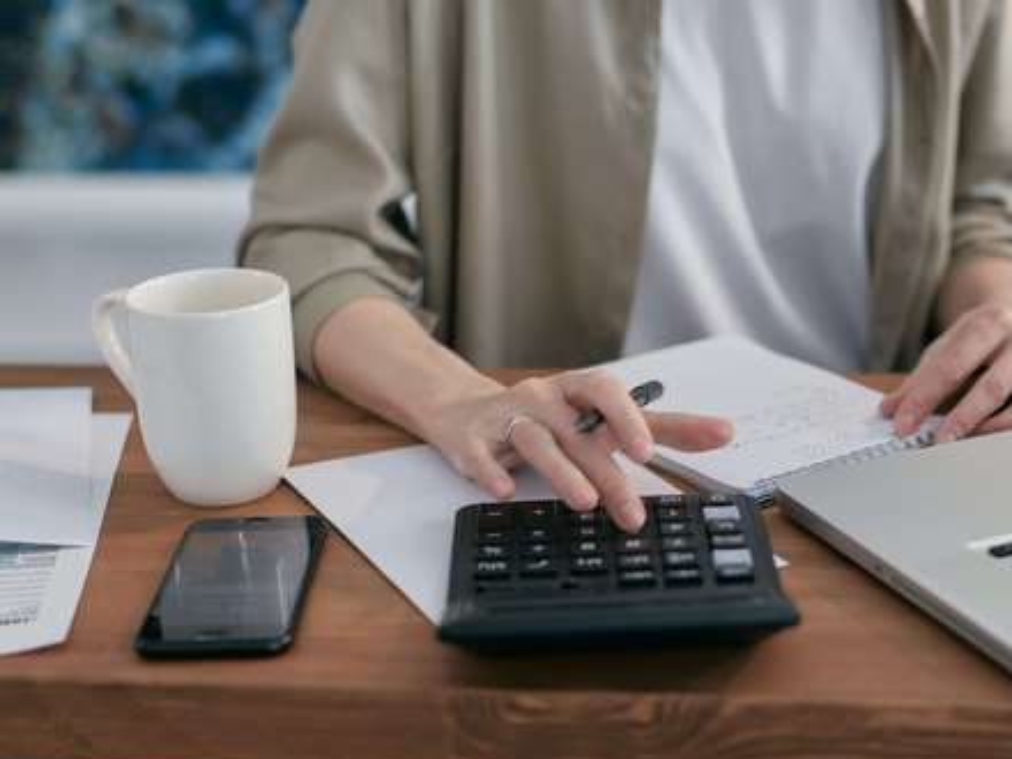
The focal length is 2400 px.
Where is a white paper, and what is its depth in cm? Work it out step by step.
Position in the image: (415, 511)
Edge pixels: (304, 497), (672, 488)
Size in pixels = sqrt((672 - 304)**2 + (497 - 488)**2) = 368 px
True size ~ 18.3 cm
Depth = focal length * true size / size in pixels = 2400 * 18.3 / 368 = 119.3 cm
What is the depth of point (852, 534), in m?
1.127
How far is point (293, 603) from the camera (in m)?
1.084
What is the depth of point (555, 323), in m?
1.675
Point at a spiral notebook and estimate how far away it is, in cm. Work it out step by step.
Position in the image: (764, 415)
Edge pixels: (608, 366), (925, 445)
Size in pixels = sqrt((925 - 608)**2 + (445 - 366)**2) = 327 px
True size ~ 18.0 cm
Depth = focal length * true size / size in pixels = 2400 * 18.0 / 327 = 132.1 cm
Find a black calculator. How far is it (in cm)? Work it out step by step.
Position in the image: (615, 573)
Edge pixels: (454, 578), (776, 569)
Size in pixels = sqrt((776 - 454)**2 + (578 - 569)**2) = 322 px
True size ~ 14.1 cm
Depth = focal length * true size / size in pixels = 2400 * 14.1 / 322 = 105.1 cm
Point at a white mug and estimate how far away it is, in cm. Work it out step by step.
Position in the image: (208, 378)
Edge pixels: (173, 274), (247, 500)
Size in pixels = sqrt((247 - 173)**2 + (500 - 274)**2) = 238 px
True size ~ 11.6 cm
Depth = focal length * true size / size in pixels = 2400 * 11.6 / 238 = 117.0 cm
